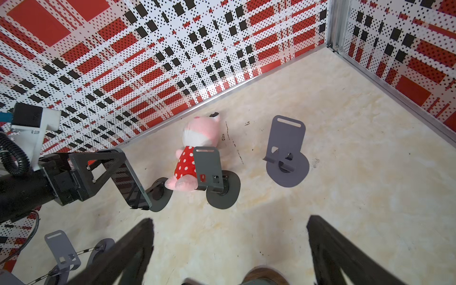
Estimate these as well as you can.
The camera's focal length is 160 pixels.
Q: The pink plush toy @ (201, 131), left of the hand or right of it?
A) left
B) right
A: A)
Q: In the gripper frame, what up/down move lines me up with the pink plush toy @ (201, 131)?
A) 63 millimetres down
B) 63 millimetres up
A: A)
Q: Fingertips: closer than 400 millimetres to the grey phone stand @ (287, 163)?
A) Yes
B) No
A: A)
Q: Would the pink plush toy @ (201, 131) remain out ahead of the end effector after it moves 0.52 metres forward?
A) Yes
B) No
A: B)
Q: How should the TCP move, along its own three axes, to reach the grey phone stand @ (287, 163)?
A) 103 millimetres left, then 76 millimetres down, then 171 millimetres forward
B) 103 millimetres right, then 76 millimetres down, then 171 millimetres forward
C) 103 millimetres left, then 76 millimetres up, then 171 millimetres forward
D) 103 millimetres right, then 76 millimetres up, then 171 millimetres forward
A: B)
